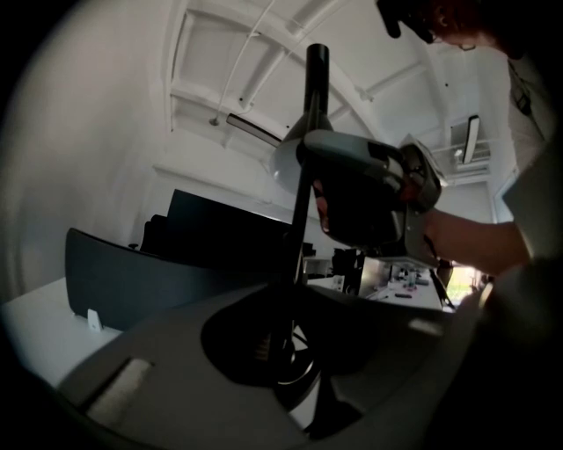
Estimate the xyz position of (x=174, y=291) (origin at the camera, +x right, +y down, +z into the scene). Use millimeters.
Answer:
(-282, 182, 266)

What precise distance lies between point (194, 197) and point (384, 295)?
1.510 metres

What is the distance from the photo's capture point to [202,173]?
274.5 cm

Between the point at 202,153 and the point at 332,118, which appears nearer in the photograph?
the point at 332,118

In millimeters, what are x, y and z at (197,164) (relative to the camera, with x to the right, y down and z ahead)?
(-2007, -1345, 2673)

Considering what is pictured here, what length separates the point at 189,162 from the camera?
2560 millimetres

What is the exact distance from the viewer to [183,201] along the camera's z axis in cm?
41.1

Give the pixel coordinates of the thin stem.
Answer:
[303, 194]

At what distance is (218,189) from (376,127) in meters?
3.793

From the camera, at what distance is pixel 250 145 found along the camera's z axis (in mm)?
3158

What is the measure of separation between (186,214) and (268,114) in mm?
2835

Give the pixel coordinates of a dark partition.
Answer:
(133,272)

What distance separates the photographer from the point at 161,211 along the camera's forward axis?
89.15 inches

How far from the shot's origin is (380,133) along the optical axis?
209.7 cm

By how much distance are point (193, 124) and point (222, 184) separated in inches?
65.38

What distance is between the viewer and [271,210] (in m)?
3.926

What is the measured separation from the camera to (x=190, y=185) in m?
2.664

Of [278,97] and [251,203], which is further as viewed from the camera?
[251,203]

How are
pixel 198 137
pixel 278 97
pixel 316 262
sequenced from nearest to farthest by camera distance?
1. pixel 278 97
2. pixel 198 137
3. pixel 316 262
